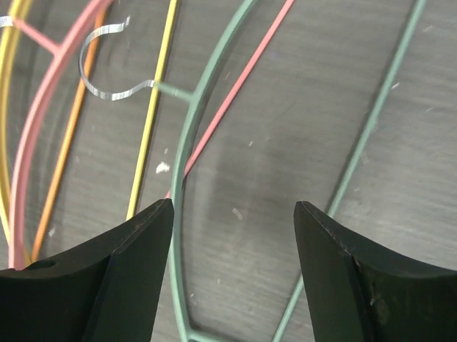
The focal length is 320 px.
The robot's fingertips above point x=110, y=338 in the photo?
Yes.
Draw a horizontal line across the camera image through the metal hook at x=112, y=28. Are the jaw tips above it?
No.
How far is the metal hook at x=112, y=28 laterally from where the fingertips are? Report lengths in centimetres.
Left by 9.1 cm.
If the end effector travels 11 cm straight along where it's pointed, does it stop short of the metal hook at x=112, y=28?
Yes.
